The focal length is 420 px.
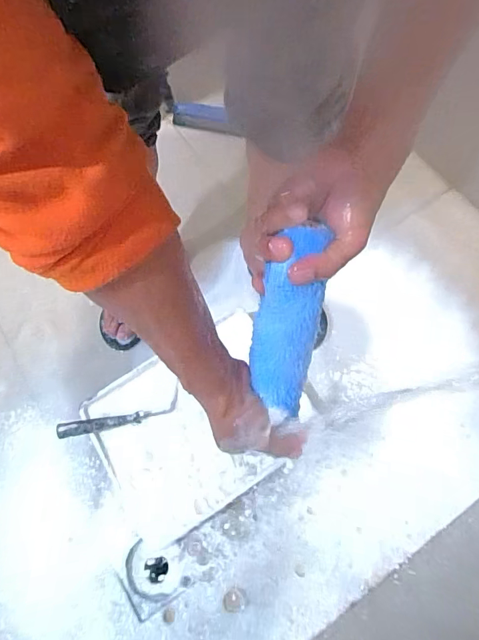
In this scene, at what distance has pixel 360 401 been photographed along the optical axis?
830 mm

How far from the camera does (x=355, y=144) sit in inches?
12.78

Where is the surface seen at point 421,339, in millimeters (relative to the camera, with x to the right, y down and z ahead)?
(377, 41, 876)

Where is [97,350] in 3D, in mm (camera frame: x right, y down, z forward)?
(-300, 64, 892)

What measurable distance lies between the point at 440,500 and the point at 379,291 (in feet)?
1.400

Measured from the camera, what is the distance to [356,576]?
0.695 meters

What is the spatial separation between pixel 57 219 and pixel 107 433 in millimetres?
606

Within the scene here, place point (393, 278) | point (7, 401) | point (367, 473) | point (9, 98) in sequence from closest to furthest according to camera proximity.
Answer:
point (9, 98) → point (367, 473) → point (7, 401) → point (393, 278)

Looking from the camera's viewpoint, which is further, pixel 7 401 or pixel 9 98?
pixel 7 401

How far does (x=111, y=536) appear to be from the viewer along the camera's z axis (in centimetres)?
73.1

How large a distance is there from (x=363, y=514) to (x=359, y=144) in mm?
635

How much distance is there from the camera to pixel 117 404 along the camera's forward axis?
77.3 cm

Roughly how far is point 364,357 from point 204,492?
0.412m

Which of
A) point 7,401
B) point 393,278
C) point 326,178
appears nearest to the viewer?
point 326,178

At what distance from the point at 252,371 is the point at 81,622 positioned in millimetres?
583

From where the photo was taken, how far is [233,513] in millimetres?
718

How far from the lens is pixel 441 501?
0.729 metres

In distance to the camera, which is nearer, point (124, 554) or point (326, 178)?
point (326, 178)

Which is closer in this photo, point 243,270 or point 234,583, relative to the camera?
point 234,583

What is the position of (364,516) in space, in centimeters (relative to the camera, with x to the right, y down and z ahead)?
(21.6, 34.0, 73.0)

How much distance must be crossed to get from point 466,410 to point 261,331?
60.4cm

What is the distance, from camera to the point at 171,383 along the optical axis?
0.779 meters

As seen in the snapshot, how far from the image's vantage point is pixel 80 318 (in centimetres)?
90.4
